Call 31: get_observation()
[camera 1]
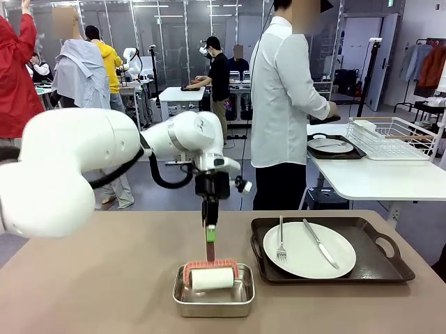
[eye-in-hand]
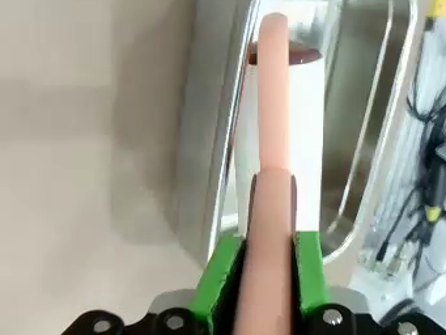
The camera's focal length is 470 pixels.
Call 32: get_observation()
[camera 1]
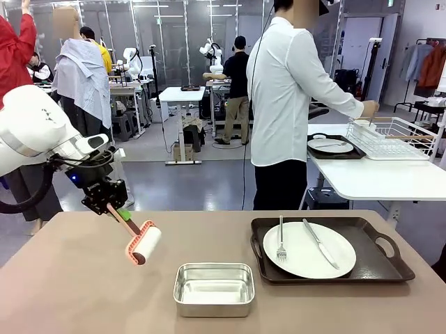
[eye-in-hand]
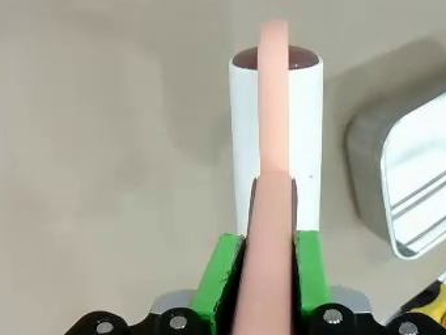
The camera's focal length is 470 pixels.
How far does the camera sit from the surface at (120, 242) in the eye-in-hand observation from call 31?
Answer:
About 26.7cm.
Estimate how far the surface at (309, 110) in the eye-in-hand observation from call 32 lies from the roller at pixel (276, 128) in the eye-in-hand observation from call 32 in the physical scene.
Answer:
Roughly 2.6cm.
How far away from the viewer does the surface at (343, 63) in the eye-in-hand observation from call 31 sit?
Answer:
Approximately 29.3cm.
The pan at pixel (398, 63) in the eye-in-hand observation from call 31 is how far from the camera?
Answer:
That's 26.3cm.
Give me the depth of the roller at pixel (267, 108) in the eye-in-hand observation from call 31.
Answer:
18.0cm or so.
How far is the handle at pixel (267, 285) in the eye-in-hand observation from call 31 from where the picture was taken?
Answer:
12.9cm.
